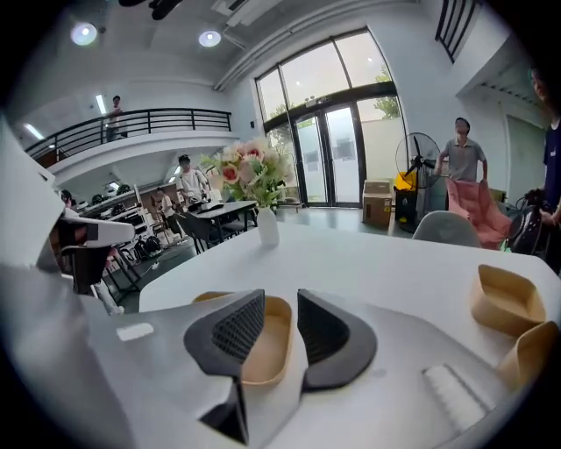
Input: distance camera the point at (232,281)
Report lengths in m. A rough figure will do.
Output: 0.3
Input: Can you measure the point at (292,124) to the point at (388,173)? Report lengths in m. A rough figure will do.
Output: 2.6
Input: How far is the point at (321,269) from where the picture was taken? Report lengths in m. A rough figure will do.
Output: 0.3
